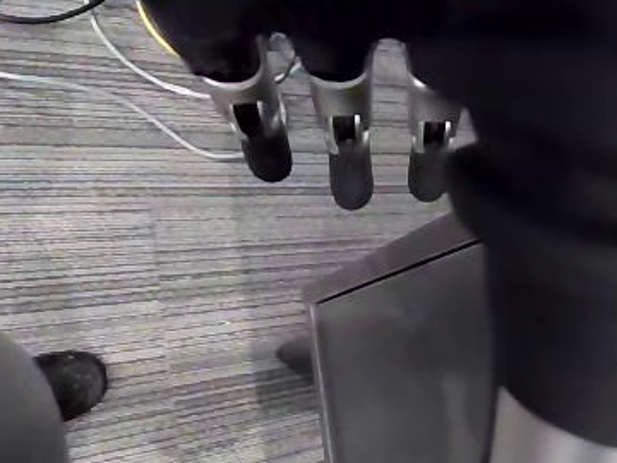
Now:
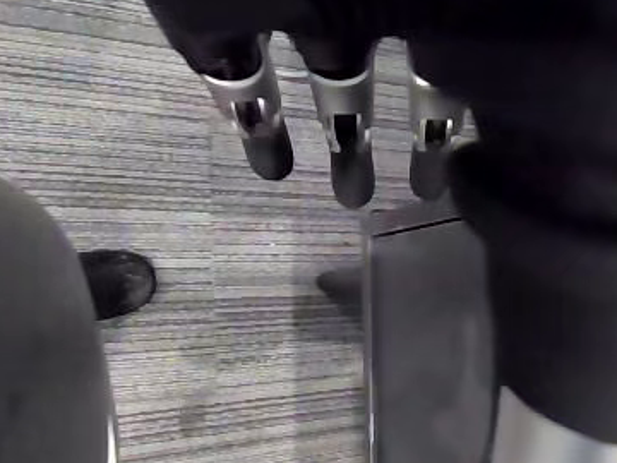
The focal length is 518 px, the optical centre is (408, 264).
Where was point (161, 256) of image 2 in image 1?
[112, 351]
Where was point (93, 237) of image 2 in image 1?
[38, 341]
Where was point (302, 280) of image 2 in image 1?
[262, 355]
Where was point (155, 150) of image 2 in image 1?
[96, 245]
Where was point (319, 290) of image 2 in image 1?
[281, 363]
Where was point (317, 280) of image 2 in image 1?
[278, 353]
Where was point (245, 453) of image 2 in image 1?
out of view
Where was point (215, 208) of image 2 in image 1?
[164, 295]
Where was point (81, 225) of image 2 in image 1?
[24, 331]
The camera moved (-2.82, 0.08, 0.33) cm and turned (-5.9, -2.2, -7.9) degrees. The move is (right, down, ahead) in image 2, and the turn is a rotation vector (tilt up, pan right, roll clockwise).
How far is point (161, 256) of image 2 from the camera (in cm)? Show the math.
Same point in image 1: (112, 351)
Lens distortion: small
Corrected for the turn = (112, 351) rotated by (5.9, 2.2, 7.9) degrees = (135, 257)
Shift in x = 135 − 161 = -26 px
Pixels from centre = 135 − 408 = -273 px
Depth = (focal length × move right − pixels from centre × move ahead) / shift = (518 × (-2.82) − (-273) × 0.33) / (-26) = (-1460.76 − (-90.09)) / (-26) = -1370.67 / (-26) = 52.7 cm
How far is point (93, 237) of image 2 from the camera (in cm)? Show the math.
Same point in image 1: (38, 341)
Lens distortion: small
Corrected for the turn = (38, 341) rotated by (5.9, 2.2, 7.9) degrees = (66, 238)
Shift in x = 66 − 93 = -27 px
Pixels from centre = 66 − 408 = -342 px
Depth = (focal length × move right − pixels from centre × move ahead) / shift = (518 × (-2.82) − (-342) × 0.33) / (-27) = (-1460.76 − (-112.86)) / (-27) = -1347.9 / (-27) = 49.9 cm
